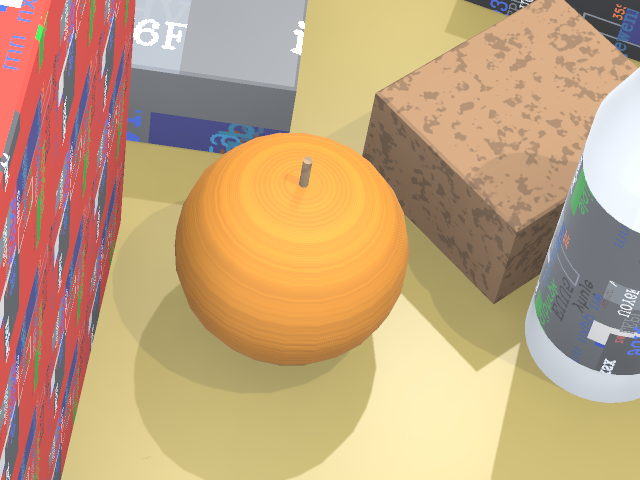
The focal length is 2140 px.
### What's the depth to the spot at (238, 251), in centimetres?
Approx. 56.2cm.

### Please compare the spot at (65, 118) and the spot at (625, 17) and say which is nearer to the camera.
The spot at (65, 118).

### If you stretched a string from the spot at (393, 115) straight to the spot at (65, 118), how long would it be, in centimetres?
Approx. 19.7cm.

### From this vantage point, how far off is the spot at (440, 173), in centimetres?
Approx. 61.2cm.

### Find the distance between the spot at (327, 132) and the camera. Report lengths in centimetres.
Approx. 65.6cm.

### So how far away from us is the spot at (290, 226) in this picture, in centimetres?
Approx. 56.1cm.

